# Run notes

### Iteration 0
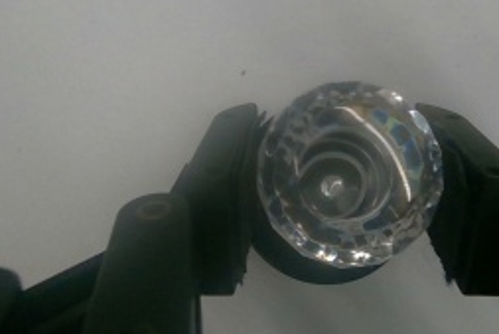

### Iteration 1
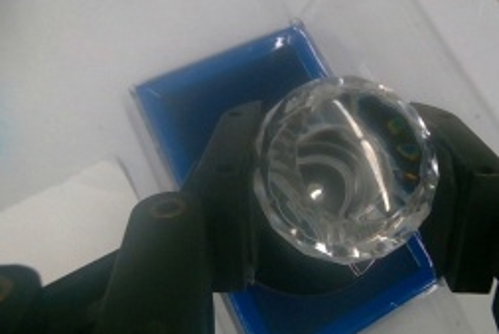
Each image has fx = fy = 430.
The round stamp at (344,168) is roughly 3.6 centimetres across.
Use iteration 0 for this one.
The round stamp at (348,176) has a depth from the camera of 9.2 centimetres.
